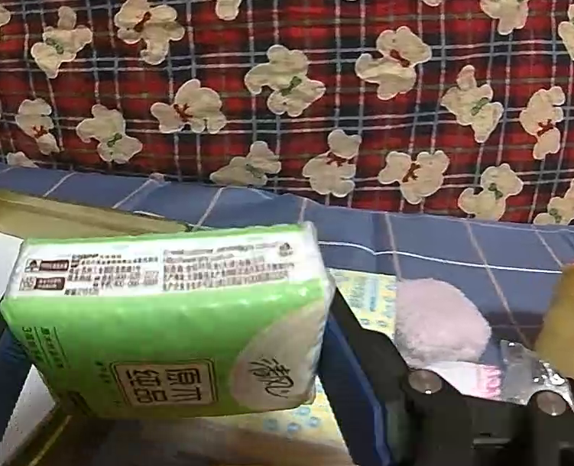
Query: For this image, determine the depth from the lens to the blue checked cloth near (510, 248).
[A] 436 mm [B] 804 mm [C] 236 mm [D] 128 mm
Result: A
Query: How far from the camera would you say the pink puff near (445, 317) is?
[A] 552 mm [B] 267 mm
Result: B
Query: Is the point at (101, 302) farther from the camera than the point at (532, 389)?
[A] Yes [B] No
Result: B
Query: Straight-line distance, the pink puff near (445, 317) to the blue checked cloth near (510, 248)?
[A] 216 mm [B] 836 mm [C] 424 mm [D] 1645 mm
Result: A
